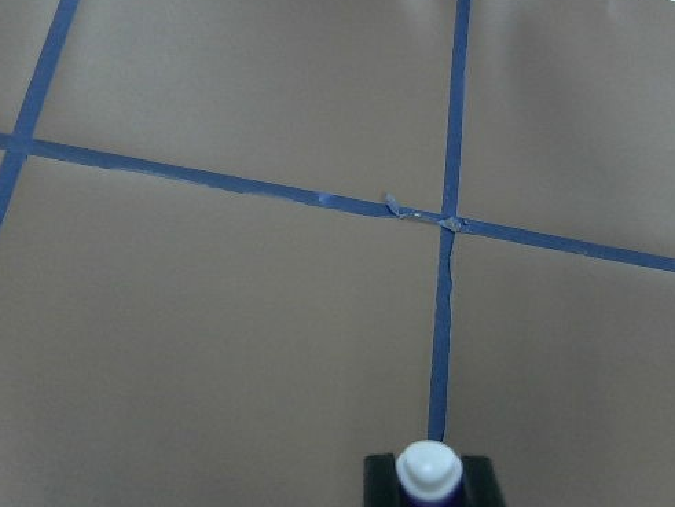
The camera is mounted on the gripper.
I'm trying to tell which is farther from the camera, the spot at pixel (212, 72) or the spot at pixel (123, 318). Tell me briefly.
The spot at pixel (212, 72), by depth.
I'm trying to tell which is farther from the camera, the spot at pixel (183, 338) or the spot at pixel (661, 165). Tell me briefly.
The spot at pixel (661, 165), by depth.
depth from camera for the spot at pixel (125, 224)
[inches] Answer in a sentence.
It's roughly 14 in from the lens.
Depth reading at the spot at pixel (149, 166) (inches)? Tell me briefly.
15 in or so.
What's the distance to the spot at pixel (81, 186) from the camera position (inches)? Tell me briefly.
Looks like 14 in.
